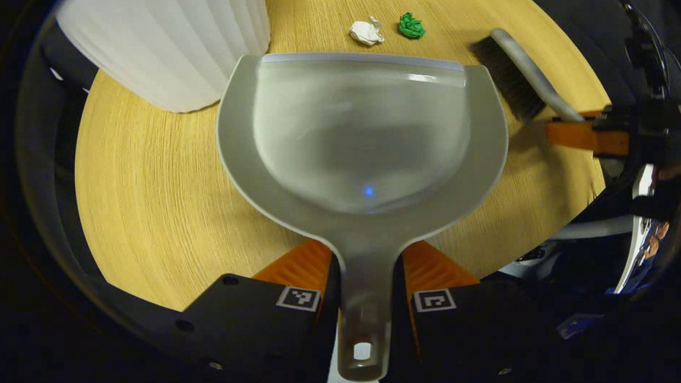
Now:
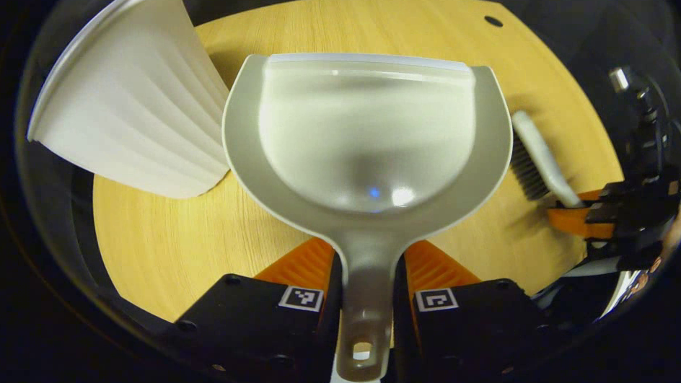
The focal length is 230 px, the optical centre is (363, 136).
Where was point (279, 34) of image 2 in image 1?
out of view
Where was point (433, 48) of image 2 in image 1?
out of view
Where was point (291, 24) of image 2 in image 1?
out of view
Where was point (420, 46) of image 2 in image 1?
out of view
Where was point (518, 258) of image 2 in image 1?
[529, 169]
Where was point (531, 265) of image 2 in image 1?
[541, 179]
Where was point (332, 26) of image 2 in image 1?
out of view
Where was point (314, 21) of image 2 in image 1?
out of view
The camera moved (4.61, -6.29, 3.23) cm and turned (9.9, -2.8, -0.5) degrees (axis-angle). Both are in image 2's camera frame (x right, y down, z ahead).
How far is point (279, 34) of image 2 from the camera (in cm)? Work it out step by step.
Same point in image 1: out of view, so can't triangulate
Depth by eye ~ 31.3 cm
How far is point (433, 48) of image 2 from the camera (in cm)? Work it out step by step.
Same point in image 1: out of view, so can't triangulate
Depth by eye ~ 31.7 cm
